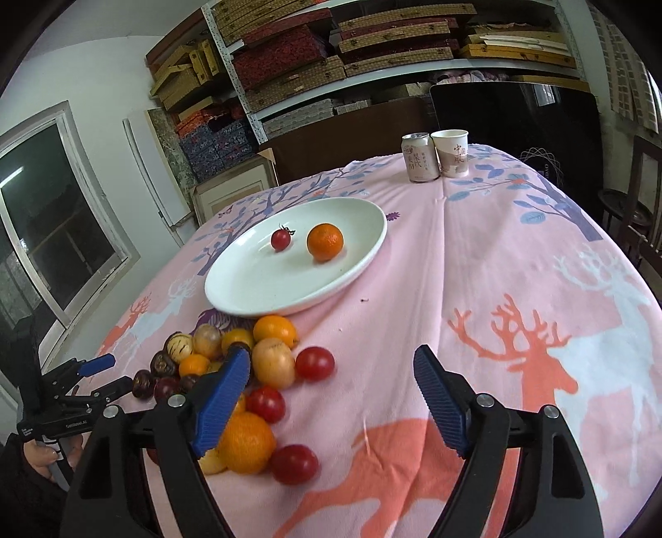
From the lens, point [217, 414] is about 0.074 m away.
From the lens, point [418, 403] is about 0.149 m away.
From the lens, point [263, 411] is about 0.166 m away.
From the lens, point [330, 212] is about 0.401 m away.
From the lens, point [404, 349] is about 0.189 m away.
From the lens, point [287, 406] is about 0.185 m away.
